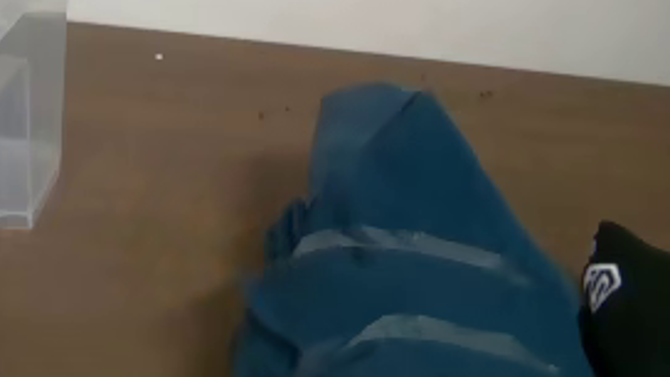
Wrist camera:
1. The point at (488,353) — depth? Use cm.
The point at (488,353) sits about 26.2 cm away.
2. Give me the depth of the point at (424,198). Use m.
The point at (424,198) sits about 0.337 m away.
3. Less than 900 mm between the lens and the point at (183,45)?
Yes.
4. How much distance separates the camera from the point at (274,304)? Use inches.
Roughly 11.3 in from the viewpoint.
